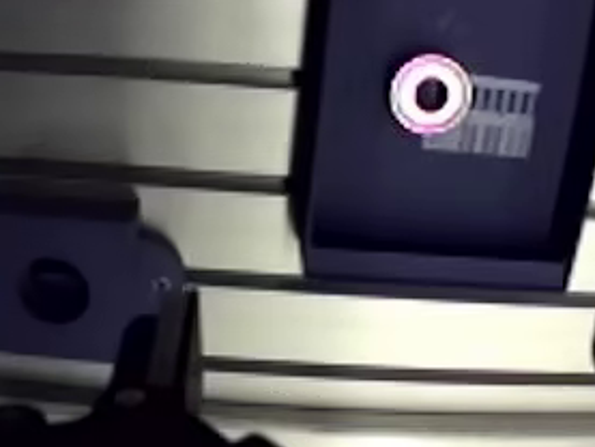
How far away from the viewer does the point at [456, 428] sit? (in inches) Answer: 16.9 inches
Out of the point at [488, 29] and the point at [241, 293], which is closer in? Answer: the point at [488, 29]
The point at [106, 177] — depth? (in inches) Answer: 14.7 inches
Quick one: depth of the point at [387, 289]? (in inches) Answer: 15.8 inches
